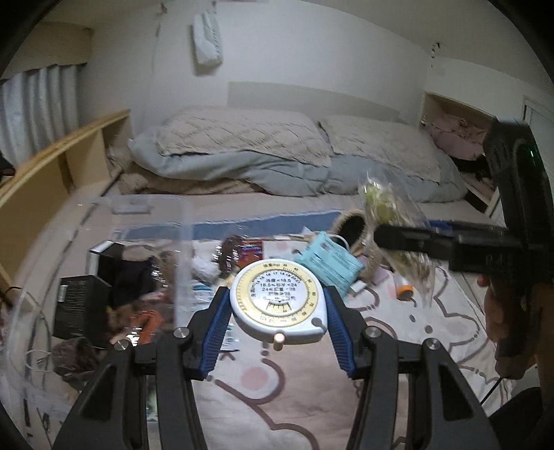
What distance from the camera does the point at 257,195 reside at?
2.537ft

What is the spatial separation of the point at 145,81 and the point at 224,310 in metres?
1.24

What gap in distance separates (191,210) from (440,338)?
1.960ft

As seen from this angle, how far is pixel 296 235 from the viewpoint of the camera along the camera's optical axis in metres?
0.56

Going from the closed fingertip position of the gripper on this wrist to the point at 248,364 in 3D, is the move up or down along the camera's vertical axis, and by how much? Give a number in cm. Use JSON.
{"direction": "down", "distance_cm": 18.3}

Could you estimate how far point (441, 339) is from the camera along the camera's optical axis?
337mm

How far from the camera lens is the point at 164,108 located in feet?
2.84

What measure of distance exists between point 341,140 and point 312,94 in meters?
0.42

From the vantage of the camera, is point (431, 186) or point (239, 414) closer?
point (239, 414)

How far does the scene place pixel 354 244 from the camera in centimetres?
53.6

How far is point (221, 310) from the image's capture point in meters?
0.10

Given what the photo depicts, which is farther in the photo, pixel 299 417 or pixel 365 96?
pixel 365 96

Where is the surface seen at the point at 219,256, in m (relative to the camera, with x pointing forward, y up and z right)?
(0.487, -0.044, -0.130)

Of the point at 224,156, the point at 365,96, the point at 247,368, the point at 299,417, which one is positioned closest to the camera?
the point at 299,417

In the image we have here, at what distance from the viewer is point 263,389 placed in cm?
28.4

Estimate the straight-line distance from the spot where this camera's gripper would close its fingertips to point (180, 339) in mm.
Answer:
70

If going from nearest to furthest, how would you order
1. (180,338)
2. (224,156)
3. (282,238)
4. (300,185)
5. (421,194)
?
(180,338), (282,238), (224,156), (300,185), (421,194)

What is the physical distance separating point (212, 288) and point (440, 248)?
16.61 inches

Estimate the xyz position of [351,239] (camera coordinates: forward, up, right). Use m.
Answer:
(0.532, -0.004, 0.200)

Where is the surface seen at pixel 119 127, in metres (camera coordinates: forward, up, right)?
(0.836, 0.618, -0.871)

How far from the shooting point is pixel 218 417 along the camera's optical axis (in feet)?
0.78

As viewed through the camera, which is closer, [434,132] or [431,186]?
[431,186]

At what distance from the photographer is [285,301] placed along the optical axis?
0.11 metres

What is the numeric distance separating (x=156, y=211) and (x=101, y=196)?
23.94 inches

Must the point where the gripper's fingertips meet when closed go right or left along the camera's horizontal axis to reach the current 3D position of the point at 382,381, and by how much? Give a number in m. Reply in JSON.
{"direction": "right", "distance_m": 0.035}

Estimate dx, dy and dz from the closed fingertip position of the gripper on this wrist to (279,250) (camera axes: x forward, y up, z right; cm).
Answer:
(39.3, 0.4, 1.2)

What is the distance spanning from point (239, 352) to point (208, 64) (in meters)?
1.13
